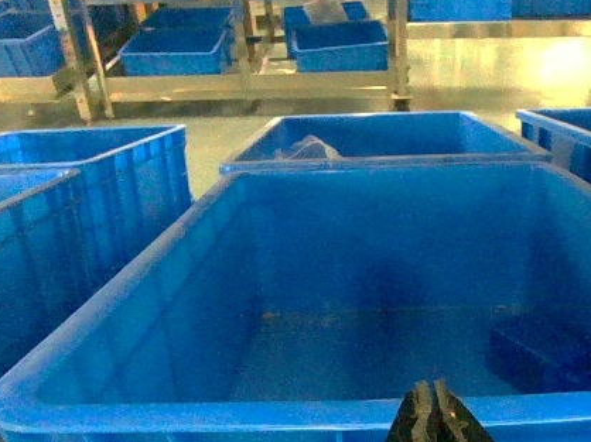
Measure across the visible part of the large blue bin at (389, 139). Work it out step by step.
Real size ~ 33.9 cm
Edges: (245, 145), (514, 134)
Size in the image = sqrt((514 - 245)**2 + (145 - 134)**2) = 269 px
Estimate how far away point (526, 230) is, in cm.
57.2
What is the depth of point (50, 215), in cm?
53.4
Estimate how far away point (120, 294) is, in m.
0.272
